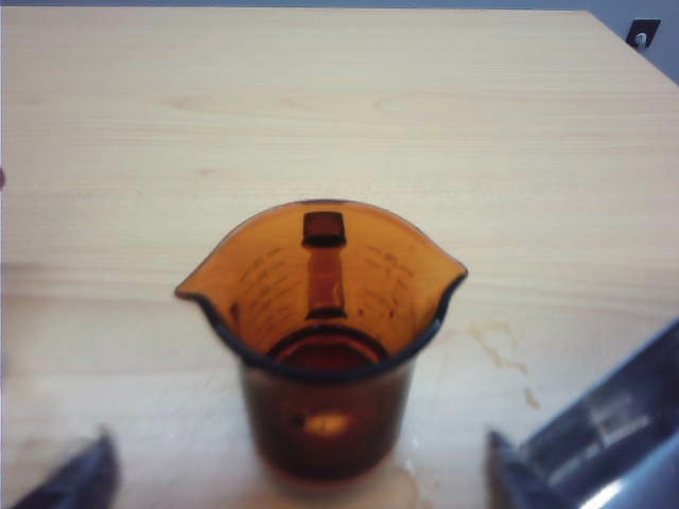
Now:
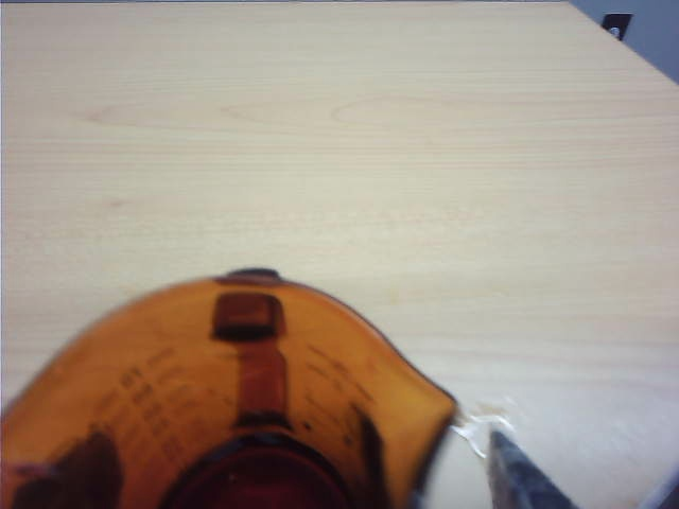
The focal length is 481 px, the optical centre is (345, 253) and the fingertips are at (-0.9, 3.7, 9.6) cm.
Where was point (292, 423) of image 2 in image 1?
[349, 313]
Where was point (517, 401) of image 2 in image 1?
[518, 319]
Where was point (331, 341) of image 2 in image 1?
[383, 240]
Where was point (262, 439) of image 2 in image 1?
[330, 328]
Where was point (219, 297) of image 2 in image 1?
[306, 214]
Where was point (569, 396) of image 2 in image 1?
[559, 318]
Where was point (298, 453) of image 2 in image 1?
[351, 337]
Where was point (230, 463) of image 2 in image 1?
[307, 344]
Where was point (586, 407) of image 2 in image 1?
[572, 326]
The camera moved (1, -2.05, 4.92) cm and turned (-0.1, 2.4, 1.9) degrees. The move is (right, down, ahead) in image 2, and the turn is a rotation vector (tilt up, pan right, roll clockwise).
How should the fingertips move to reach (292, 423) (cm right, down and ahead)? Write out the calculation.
In image 1: (349, 313)
Lens distortion: small
Without the rotation = (349, 313) rotated by (0.1, -2.4, -1.9) degrees = (331, 312)
Parallax in y = 312 − 423 = -111 px
Pixels from centre = 312 − 253 = 59 px
Depth = (focal length × move down − pixels from centre × move ahead) / parallax = (481 × (-2.05) − 59 × 4.92) / (-111) = (-986.05 − 290.28) / (-111) = -1276.33 / (-111) = 11.5 cm
Right of the camera = (x − centre x) × depth / focal length = (292 − 345) × 11.5 / 481 = -1.3 cm
Down from the camera = (y − centre y) × depth / focal length = (423 − 253) × 11.5 / 481 = 4.1 cm
From the fingertips = (right, down, depth) − fingertips = (-1.3, 4.1, 11.5) − (-0.9, 3.7, 9.6) = (-0.4, 0.4, 1.9) cm
If I closed now, would that point be between the fingertips? maybe
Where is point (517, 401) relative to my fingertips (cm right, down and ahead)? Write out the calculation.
In image 1: (518, 319)
Lens distortion: small
Without the rotation = (518, 319) rotated by (0.1, -2.4, -1.9) degrees = (498, 312)
Parallax in y = 312 − 401 = -89 px
Pixels from centre = 312 − 253 = 59 px
Depth = (focal length × move down − pixels from centre × move ahead) / parallax = (481 × (-2.05) − 59 × 4.92) / (-89) = (-986.05 − 290.28) / (-89) = -1276.33 / (-89) = 14.3 cm
Right of the camera = (x − centre x) × depth / focal length = (517 − 345) × 14.3 / 481 = 5.1 cm
Down from the camera = (y − centre y) × depth / focal length = (401 − 253) × 14.3 / 481 = 4.4 cm
From the fingertips = (right, down, depth) − fingertips = (5.1, 4.4, 14.3) − (-0.9, 3.7, 9.6) = (6.0, 0.7, 4.7) cm
If I closed now, would that point be between the fingertips? no
